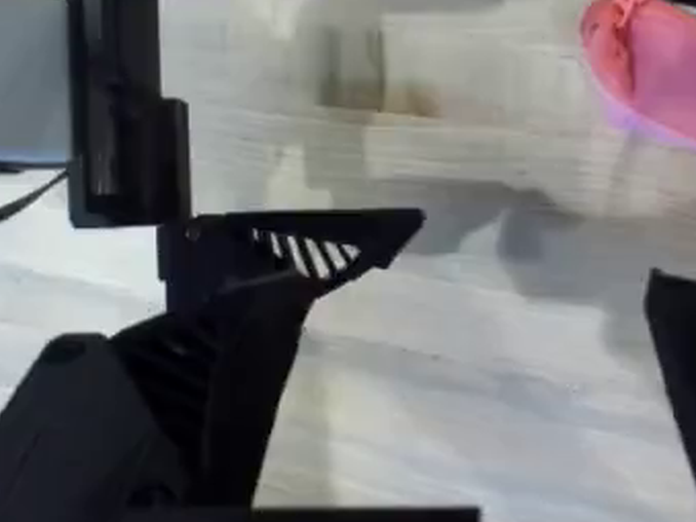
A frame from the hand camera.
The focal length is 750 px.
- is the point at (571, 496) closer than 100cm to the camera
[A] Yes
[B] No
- [A] Yes
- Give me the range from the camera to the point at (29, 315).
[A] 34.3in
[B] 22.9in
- [B] 22.9in
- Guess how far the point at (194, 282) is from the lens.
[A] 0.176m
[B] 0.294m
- [B] 0.294m
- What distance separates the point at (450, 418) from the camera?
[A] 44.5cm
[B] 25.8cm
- [A] 44.5cm
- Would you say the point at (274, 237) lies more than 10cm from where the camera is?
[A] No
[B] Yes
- [B] Yes
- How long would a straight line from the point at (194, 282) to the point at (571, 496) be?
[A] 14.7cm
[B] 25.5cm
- [B] 25.5cm
